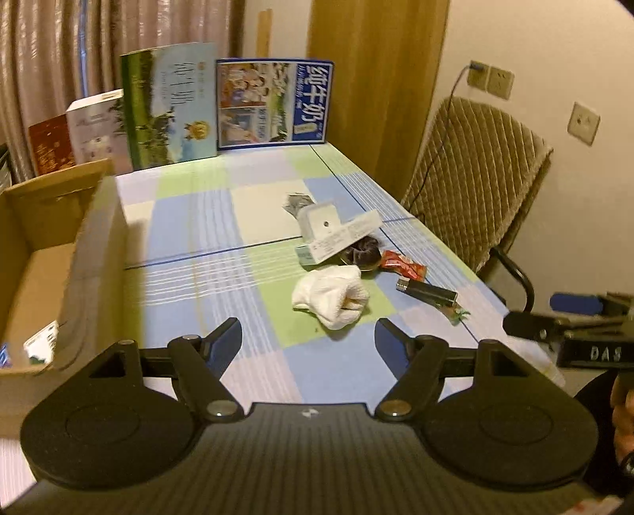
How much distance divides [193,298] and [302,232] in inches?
6.81

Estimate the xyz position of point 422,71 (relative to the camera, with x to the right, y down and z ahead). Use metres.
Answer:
(0.390, -0.621, 0.834)

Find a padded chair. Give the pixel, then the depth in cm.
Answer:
[476,186], 78.0 cm

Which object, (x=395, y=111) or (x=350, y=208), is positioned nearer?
(x=350, y=208)

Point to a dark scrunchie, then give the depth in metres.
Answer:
(363, 252), 0.382 metres

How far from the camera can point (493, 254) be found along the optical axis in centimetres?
51.1

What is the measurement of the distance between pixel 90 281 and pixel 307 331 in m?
0.231

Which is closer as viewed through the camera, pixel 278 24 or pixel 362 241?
pixel 362 241

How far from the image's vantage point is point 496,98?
68.7 cm

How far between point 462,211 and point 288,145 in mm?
568

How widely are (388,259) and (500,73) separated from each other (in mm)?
757

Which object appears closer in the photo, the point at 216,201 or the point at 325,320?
the point at 325,320

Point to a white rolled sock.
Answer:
(332, 296)

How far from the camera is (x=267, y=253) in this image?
1.353ft

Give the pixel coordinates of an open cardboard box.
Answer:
[52,254]

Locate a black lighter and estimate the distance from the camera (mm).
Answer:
[428,292], 355 mm

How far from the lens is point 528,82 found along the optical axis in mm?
567

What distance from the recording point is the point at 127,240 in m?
0.401

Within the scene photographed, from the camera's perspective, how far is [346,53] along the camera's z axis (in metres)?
0.706

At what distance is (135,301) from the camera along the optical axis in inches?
12.59

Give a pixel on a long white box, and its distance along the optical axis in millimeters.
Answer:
(343, 238), 382 millimeters

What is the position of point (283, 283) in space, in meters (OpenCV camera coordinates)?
(-0.033, 0.041, 0.374)

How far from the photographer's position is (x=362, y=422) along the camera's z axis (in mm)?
55
